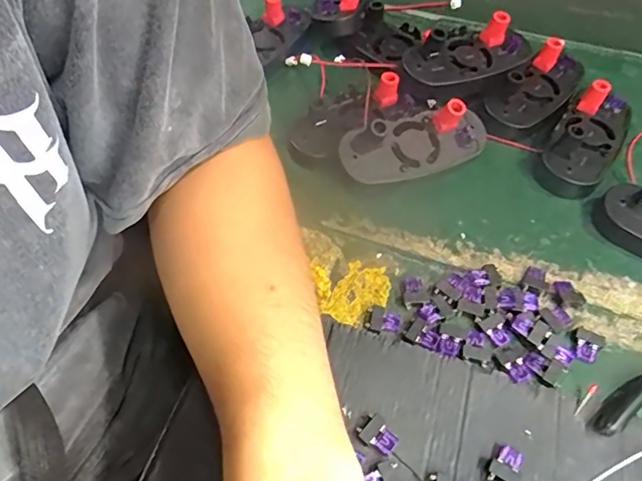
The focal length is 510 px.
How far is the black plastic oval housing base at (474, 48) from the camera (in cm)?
40.2
